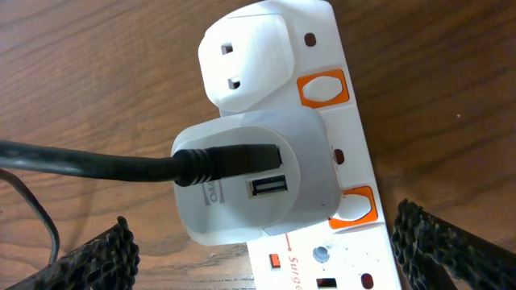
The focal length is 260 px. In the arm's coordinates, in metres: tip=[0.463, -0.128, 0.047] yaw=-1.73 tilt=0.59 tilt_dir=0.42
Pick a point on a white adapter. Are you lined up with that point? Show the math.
White adapter: pixel (258, 181)
Where the gripper would land: (255, 239)
Gap right in the picture: about 0.002 m
Gap up in the picture: about 0.021 m
Picture right, in the arm's axes = (cos(yaw), sin(yaw)) = (cos(-1.73), sin(-1.73)) = (-0.159, -0.987)
Picture up, in the arm's axes = (-sin(yaw), cos(yaw)) = (0.987, -0.159)
Move = gap right * picture right + gap up * picture up = 0.002 * (-0.159, -0.987) + 0.021 * (0.987, -0.159) = (0.020, -0.005) m
Goal = tip + move = (0.463, -0.128) + (0.020, -0.005) = (0.483, -0.133) m
Length of the move = sqrt(0.020^2 + (-0.005)^2) = 0.021 m
Lined up (within 0.02 m)? 0.021 >= 0.02, so no
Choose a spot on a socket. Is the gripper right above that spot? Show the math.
Socket: pixel (347, 258)
Where the gripper would land: (255, 239)
Gap right in the picture: about 0.031 m
Gap up in the picture: about -0.014 m
Picture right, in the arm's axes = (cos(yaw), sin(yaw)) = (cos(-1.73), sin(-1.73)) = (-0.159, -0.987)
Picture up, in the arm's axes = (-sin(yaw), cos(yaw)) = (0.987, -0.159)
Move = gap right * picture right + gap up * picture up = 0.031 * (-0.159, -0.987) + (-0.014) * (0.987, -0.159) = (-0.019, -0.028) m
Goal = tip + move = (0.463, -0.128) + (-0.019, -0.028) = (0.444, -0.156) m
Length of the move = sqrt((-0.019)^2 + (-0.028)^2) = 0.034 m
Lined up (within 0.02 m)? 0.034 >= 0.02, so no
